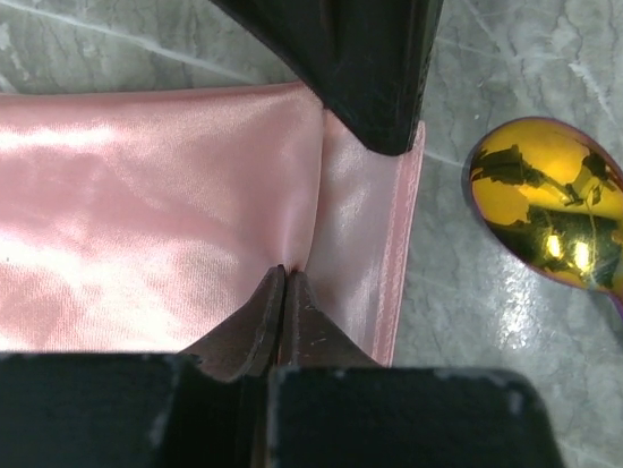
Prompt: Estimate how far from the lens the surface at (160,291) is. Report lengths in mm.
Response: 159 millimetres.

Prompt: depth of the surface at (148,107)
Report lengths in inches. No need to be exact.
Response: 6 inches.

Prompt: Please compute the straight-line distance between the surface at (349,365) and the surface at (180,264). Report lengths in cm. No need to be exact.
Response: 10 centimetres.

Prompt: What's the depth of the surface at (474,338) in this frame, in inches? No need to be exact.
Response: 6 inches.

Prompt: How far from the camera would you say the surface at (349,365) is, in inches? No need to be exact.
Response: 3 inches.

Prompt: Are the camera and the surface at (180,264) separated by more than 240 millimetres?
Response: Nope.

